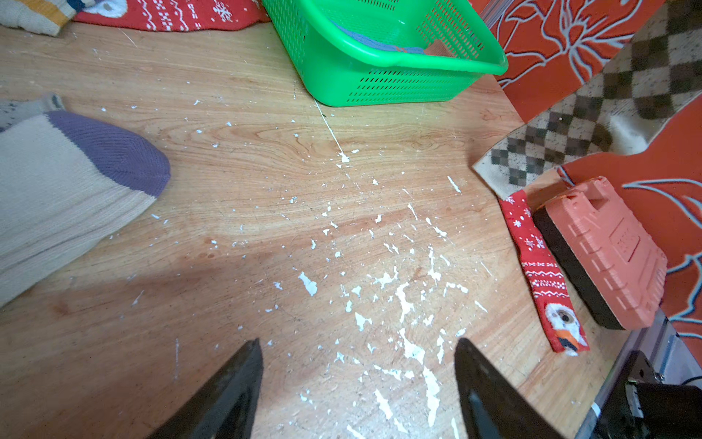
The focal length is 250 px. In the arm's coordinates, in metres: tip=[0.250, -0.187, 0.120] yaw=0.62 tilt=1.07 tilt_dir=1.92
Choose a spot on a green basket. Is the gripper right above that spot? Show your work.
Green basket: pixel (349, 74)
Going straight down, the gripper lands at: (291, 360)
Offset right in the picture: about 0.013 m
Offset up in the picture: about 0.237 m
Picture right, in the arm's axes = (cos(yaw), sin(yaw)) = (cos(0.62), sin(0.62)) = (0.814, 0.581)
Picture up, in the arm's axes = (-sin(yaw), cos(yaw)) = (-0.581, 0.814)
Move = offset right * picture right + offset up * picture up = 0.013 * (0.814, 0.581) + 0.237 * (-0.581, 0.814) = (-0.127, 0.200) m
New position = tip + move = (0.250, -0.187) + (-0.127, 0.200) = (0.123, 0.013) m
Distance to move = sqrt((-0.127)^2 + 0.200^2) = 0.237 m
Lined up (within 0.02 m)? 0.237 >= 0.02, so no
